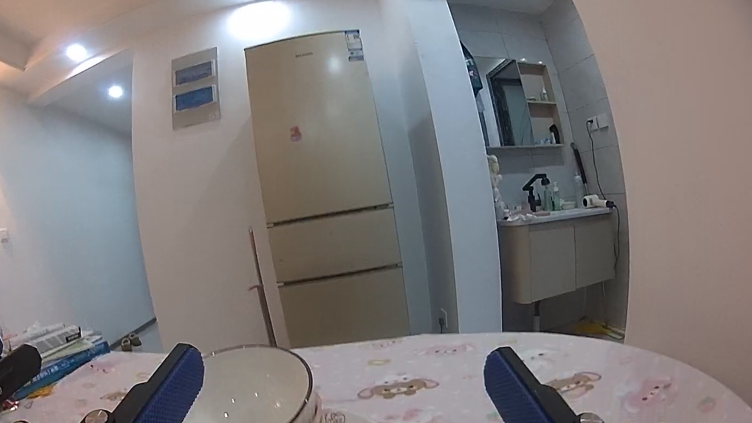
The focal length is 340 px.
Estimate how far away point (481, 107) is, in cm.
169.1
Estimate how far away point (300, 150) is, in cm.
132.4
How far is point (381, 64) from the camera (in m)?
1.800
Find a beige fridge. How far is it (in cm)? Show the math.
Position in the image: (329, 209)
Opposite edges: (263, 199), (387, 180)
Size in the image = sqrt((387 - 263)^2 + (199 - 180)^2) = 125 px
Physical size: about 51.4 cm
Depth = focal length * physical size / size in the image = 340 * 51.4 / 125 = 139.8 cm
